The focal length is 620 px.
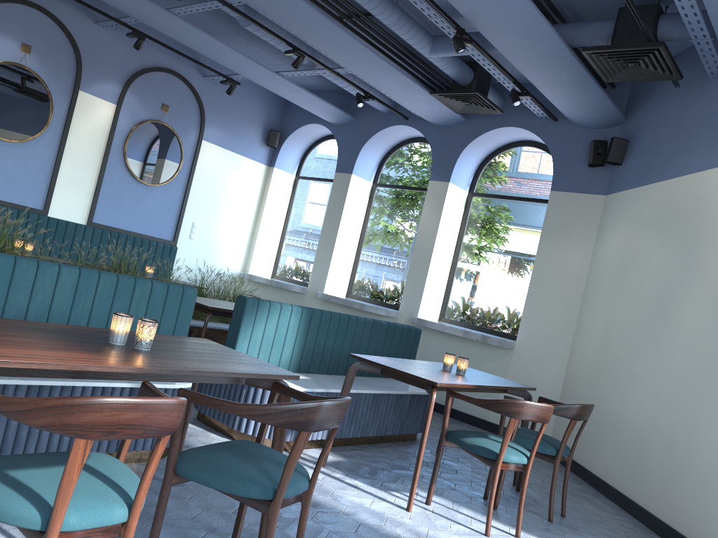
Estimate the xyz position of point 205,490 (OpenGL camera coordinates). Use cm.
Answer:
(-78, -113, -317)

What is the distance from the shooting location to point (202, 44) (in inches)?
270

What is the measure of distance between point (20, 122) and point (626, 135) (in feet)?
21.2

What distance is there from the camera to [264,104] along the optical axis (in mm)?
9401

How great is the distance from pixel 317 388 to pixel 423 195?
4.63 m

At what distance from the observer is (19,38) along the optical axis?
266 inches

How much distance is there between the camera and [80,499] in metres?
1.66

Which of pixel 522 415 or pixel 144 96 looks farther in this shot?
pixel 144 96

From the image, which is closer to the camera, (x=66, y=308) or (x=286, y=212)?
(x=66, y=308)

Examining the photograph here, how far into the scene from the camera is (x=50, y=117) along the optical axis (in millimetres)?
7089

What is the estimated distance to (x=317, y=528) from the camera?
303cm

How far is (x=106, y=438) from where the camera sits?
1553 millimetres

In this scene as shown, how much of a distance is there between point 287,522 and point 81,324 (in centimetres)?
152

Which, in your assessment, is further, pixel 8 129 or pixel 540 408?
pixel 8 129

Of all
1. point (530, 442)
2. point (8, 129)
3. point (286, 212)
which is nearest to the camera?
point (530, 442)

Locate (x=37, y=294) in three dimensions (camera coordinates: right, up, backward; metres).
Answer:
(-1.63, -0.13, -3.16)

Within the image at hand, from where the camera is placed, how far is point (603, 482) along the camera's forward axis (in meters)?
5.11

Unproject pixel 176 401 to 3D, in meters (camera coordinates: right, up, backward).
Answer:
(-0.49, -0.36, -1.68)

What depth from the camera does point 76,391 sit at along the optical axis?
9.73 feet

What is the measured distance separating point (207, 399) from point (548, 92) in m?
4.90

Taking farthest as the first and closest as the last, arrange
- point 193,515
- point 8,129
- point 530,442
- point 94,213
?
point 94,213, point 8,129, point 530,442, point 193,515

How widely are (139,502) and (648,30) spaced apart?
451cm

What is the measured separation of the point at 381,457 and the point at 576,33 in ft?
12.3
